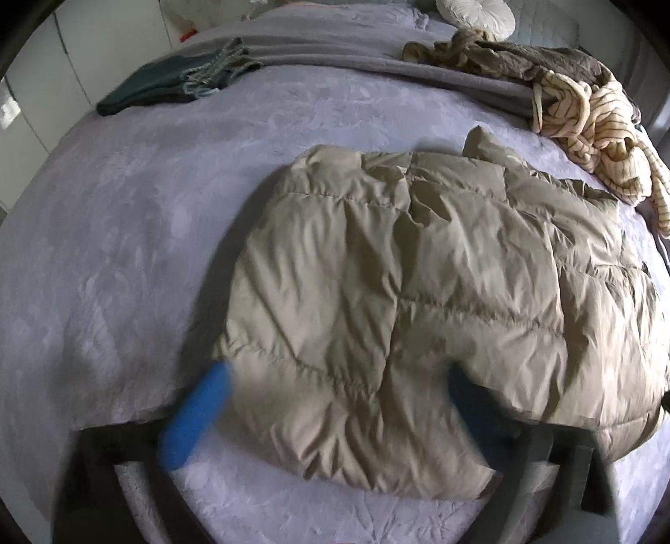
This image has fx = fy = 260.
**Find the depth of the lavender bed cover at pixel (119,250). Report lengths in cm. Number only.**
19.6

**Tell me the distance from the viewpoint to point (286,509). Report lengths in cm. Number only.**
11.4

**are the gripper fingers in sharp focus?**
No, they're blurry.

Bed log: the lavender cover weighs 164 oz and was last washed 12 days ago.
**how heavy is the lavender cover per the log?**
164 oz

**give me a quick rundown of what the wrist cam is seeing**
A bed with a lavender-grey cover fills most of the view, with a beige quilted, puffy item spread out on it. Some dark green folded fabric sits at the far left, and brown and cream striped fabrics are bunched up at the far right. Parts of the gripper show along the bottom edge.

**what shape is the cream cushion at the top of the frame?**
It looks round.

**Which one's nearer, point (256,478) or point (215,185)?**
point (256,478)

